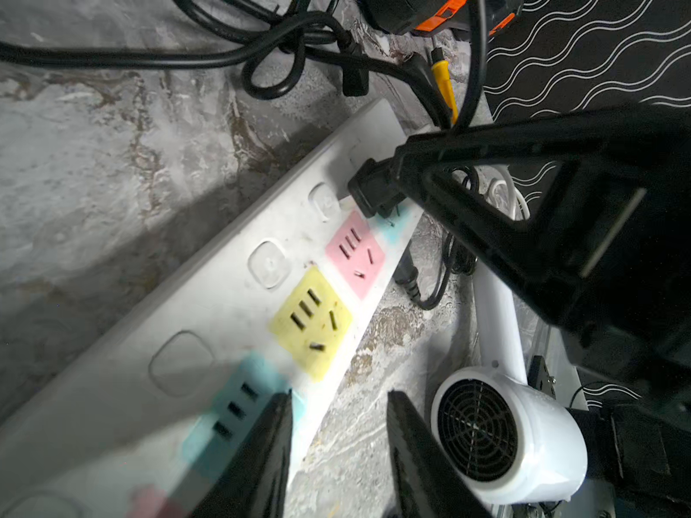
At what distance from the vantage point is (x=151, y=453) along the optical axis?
7.9 centimetres

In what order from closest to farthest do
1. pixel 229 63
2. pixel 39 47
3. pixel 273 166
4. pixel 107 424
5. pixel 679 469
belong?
pixel 107 424 → pixel 39 47 → pixel 229 63 → pixel 273 166 → pixel 679 469

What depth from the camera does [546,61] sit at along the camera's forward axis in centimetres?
45.6

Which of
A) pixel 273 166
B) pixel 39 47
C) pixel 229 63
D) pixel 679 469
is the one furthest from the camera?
pixel 679 469

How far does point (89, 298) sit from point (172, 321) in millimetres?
37

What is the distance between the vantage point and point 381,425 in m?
0.187

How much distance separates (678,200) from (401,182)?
77mm

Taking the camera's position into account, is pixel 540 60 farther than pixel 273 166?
Yes

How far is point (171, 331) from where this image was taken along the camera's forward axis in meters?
0.086

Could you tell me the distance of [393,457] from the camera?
9.4 centimetres

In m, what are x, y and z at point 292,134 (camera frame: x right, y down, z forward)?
(-0.032, -0.069, 0.168)

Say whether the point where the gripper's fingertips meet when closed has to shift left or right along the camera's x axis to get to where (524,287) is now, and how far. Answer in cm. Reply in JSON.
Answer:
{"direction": "right", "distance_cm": 6.5}

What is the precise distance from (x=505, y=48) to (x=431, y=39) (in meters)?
0.253

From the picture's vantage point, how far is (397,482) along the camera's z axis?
0.294 ft

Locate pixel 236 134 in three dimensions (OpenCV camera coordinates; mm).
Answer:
(-55, -59, 142)

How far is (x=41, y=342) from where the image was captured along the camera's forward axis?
8.8cm

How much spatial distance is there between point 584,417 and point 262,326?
15.24 inches

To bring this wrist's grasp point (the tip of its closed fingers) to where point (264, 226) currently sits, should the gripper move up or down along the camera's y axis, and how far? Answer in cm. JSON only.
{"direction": "up", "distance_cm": 5.8}

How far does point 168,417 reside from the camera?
0.272 ft

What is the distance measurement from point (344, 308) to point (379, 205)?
0.168ft

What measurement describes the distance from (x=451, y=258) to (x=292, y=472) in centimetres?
21.6

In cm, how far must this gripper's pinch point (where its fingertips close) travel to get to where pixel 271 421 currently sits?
2.6

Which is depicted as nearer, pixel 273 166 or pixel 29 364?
pixel 29 364

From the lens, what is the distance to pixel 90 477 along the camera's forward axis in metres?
0.071

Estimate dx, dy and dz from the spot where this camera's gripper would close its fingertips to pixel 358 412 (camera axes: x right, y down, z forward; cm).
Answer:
(0.9, 3.8, 7.7)

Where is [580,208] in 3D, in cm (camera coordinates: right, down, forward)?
(7.4, -1.5, 9.2)

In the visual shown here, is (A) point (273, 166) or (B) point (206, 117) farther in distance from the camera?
(A) point (273, 166)
